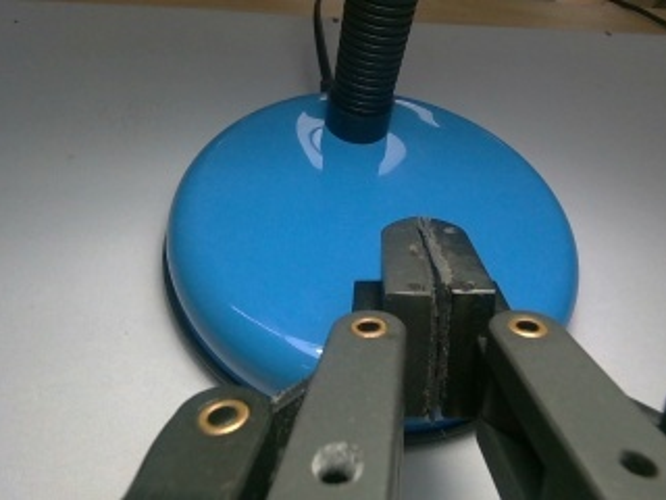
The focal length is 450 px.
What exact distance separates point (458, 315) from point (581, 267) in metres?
0.122

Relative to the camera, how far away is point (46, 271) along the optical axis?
0.152 metres

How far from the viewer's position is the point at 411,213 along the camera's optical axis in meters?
0.147

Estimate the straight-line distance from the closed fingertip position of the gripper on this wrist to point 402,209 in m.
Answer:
0.041

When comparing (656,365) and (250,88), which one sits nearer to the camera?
(656,365)

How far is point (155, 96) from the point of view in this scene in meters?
0.218

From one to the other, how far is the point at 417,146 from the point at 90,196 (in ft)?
0.404

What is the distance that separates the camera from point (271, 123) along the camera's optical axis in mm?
171

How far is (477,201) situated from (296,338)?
0.262 feet

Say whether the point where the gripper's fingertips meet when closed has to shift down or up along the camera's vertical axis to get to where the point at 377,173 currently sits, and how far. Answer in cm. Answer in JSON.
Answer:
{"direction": "up", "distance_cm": 2.9}

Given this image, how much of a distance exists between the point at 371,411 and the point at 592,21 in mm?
449

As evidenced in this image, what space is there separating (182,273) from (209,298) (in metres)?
0.013

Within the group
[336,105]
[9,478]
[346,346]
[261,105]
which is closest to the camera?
[346,346]

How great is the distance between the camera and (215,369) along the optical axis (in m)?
0.135

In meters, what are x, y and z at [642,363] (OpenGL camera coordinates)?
(0.106, -0.039, -0.146)

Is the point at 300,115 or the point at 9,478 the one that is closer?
the point at 9,478

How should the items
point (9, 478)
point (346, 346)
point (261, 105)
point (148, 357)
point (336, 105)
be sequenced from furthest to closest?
point (261, 105), point (336, 105), point (148, 357), point (9, 478), point (346, 346)

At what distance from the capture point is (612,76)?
28.1 centimetres

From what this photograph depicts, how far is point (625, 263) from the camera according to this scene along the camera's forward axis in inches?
6.88

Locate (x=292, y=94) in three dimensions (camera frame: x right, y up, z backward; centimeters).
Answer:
(-2.0, 7.8, -23.0)

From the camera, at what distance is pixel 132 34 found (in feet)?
0.833

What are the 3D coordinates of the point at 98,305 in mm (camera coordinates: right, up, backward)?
(-72, -17, -146)

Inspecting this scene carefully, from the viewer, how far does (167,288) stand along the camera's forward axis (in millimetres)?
151

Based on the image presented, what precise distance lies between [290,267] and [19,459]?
0.080m

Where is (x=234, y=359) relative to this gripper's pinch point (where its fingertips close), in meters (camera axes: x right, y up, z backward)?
(-0.046, -0.027, -0.012)

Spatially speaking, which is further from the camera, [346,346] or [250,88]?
[250,88]

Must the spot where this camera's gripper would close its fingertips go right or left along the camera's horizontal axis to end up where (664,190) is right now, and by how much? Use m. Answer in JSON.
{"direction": "right", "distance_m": 0.144}
